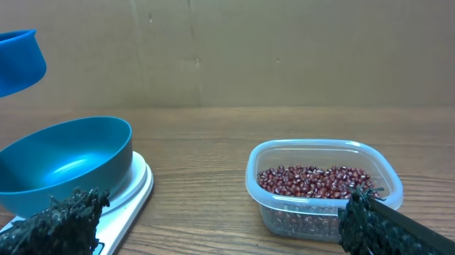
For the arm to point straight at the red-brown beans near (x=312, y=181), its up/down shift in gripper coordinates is 128 mm down.
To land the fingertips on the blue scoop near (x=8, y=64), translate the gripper 197 mm to the left, 18 mm up and 152 mm forward.
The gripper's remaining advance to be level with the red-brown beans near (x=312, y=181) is 170 mm.
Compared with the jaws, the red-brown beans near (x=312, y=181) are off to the right.
